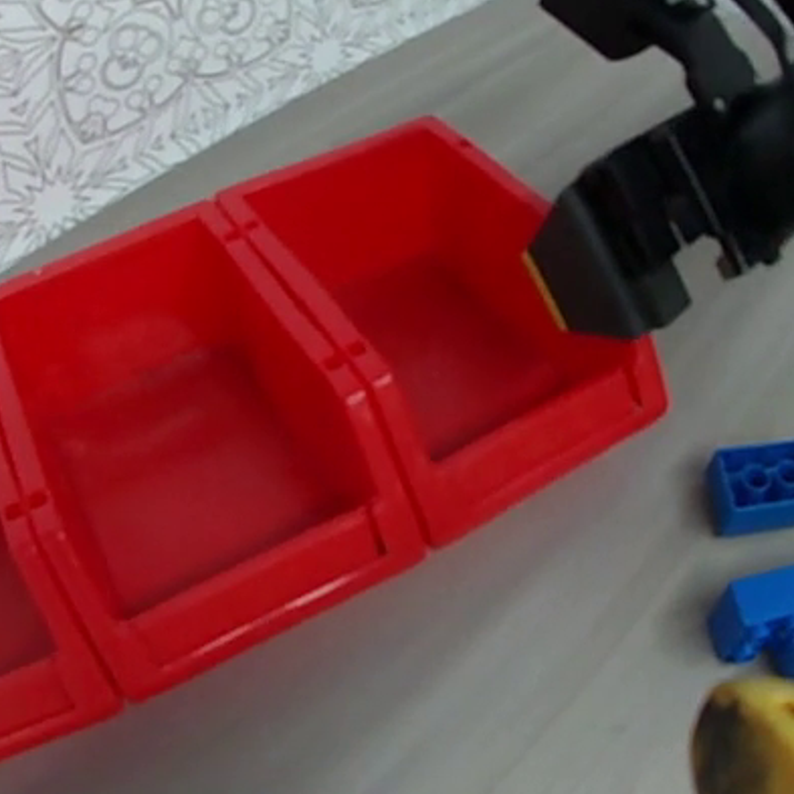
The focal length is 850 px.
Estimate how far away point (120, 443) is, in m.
0.379
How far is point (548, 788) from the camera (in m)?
0.252
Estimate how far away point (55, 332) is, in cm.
37.0
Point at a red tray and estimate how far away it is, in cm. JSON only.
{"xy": [199, 451], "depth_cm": 37.3}
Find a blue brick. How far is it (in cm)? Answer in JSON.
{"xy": [770, 605], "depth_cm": 25.6}
